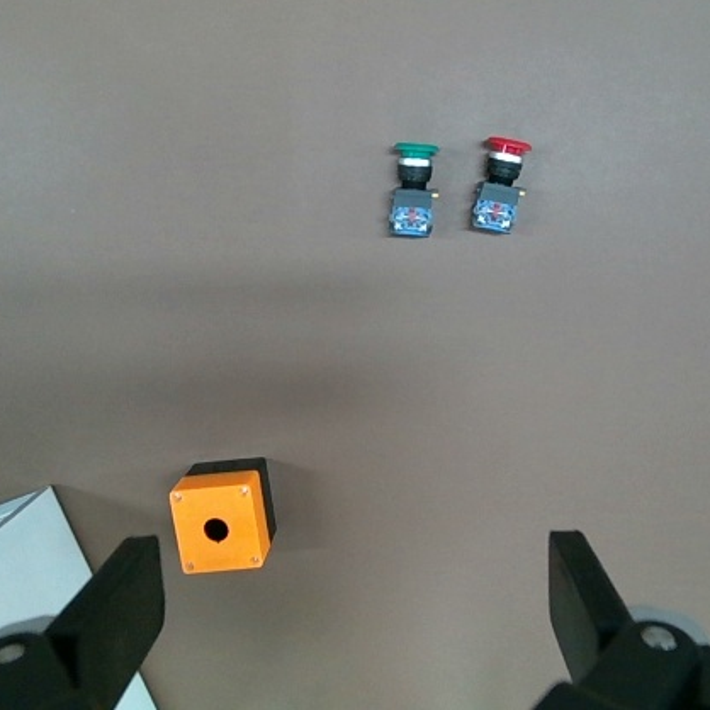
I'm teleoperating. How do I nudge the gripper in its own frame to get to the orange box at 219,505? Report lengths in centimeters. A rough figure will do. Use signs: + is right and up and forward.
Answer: (-14, -16, 39)
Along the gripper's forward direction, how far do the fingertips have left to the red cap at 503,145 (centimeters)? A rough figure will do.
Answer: 40
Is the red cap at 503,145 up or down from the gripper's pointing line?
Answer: up
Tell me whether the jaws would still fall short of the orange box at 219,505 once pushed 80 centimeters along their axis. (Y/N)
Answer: N
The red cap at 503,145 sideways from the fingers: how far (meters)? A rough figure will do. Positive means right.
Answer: 0.10
